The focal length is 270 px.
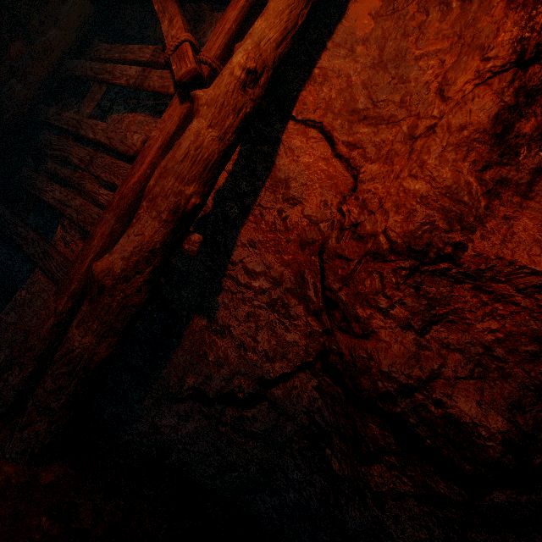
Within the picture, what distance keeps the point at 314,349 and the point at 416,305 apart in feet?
2.78

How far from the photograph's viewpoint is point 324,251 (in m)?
2.13

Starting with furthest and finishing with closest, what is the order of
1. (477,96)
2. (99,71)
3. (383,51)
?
(99,71)
(383,51)
(477,96)

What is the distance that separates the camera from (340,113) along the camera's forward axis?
88.1 inches

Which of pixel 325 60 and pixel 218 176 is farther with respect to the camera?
pixel 325 60

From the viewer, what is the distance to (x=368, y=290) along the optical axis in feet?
5.78

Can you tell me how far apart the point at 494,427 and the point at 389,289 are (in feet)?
2.92

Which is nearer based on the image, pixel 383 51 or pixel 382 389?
pixel 382 389

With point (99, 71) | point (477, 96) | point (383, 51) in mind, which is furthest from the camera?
point (99, 71)

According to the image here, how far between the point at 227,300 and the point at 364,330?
126 centimetres

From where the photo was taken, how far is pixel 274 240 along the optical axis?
234 cm

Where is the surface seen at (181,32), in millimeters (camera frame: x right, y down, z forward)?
(-681, -1816, 2064)

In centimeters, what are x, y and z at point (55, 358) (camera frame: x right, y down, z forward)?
(-137, 56, 173)

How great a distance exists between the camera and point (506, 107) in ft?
4.96

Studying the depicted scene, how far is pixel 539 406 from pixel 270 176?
2.33 metres

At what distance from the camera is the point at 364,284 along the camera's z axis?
1.79 metres

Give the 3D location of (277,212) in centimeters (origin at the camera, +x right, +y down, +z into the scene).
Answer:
(6, -51, 236)

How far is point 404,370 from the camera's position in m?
1.66

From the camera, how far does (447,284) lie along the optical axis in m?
1.61

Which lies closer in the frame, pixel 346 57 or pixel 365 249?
pixel 365 249

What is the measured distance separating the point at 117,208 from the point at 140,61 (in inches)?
77.7

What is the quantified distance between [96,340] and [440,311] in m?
2.16

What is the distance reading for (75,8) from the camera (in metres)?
3.51
